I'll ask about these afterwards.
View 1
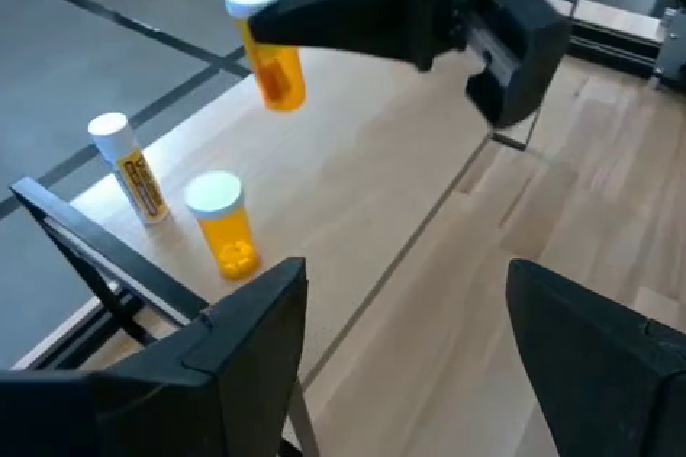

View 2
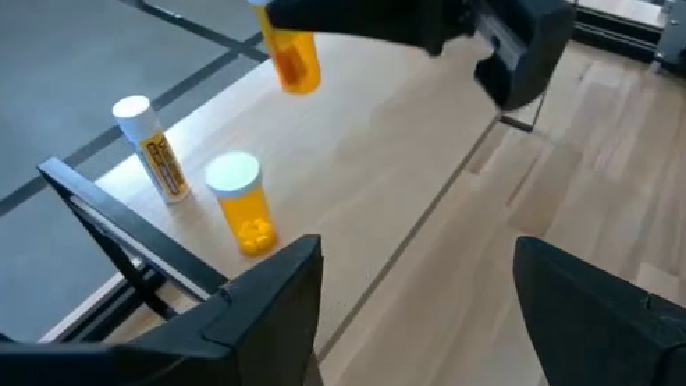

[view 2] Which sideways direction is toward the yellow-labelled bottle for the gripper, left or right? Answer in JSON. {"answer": "left"}
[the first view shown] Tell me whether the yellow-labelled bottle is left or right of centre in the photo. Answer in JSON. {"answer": "left"}
